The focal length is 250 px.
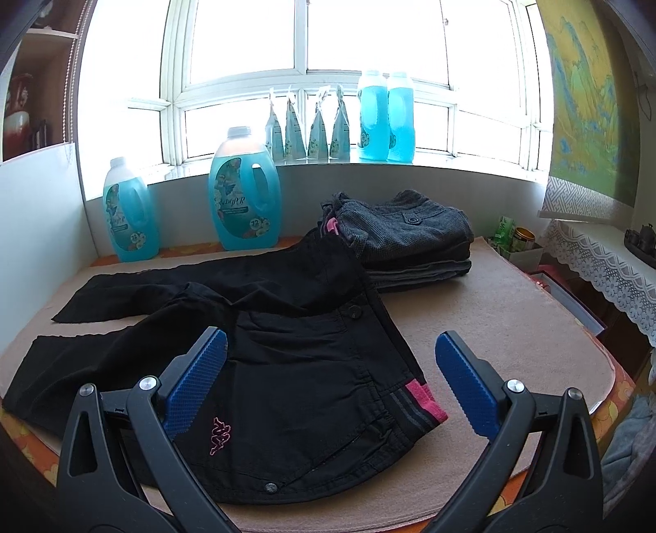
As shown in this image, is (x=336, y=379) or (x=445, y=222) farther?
(x=445, y=222)

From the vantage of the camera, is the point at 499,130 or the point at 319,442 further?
the point at 499,130

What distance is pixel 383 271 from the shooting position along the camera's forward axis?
0.387 m

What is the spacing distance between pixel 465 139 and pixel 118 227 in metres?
1.807

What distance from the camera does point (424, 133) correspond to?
132.9 cm

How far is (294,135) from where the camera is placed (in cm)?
66.9

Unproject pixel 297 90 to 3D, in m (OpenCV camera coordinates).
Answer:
(-0.169, -0.882, 1.103)

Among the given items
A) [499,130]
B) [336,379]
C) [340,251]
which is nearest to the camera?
[336,379]

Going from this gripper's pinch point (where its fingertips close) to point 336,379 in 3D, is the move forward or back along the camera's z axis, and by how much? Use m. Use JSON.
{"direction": "forward", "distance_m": 0.115}

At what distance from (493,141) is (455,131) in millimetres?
370

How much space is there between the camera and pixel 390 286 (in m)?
0.396

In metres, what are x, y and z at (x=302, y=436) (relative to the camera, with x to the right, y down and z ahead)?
(-0.024, 0.160, 0.184)

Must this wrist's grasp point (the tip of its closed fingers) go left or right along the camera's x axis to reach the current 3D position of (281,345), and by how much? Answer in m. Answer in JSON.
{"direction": "left", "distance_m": 0.058}

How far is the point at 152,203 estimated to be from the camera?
0.549 m

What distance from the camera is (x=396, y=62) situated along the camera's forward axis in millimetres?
1094

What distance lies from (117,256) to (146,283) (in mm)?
257

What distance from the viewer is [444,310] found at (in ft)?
1.175

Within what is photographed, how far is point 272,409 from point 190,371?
17.0cm

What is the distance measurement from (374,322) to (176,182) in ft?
1.898

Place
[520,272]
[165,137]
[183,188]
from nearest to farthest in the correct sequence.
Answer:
[520,272] → [183,188] → [165,137]

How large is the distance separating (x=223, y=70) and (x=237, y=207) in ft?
3.630

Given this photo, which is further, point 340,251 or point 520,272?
point 520,272

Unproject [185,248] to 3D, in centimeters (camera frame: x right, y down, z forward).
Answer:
(-38.7, -2.8, 59.8)

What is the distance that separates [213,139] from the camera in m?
1.211

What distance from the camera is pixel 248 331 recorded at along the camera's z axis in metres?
0.294

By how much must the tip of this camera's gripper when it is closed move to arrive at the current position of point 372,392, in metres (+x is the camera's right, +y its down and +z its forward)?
(0.042, 0.097, 0.094)

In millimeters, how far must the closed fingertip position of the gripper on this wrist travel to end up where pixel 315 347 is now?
175
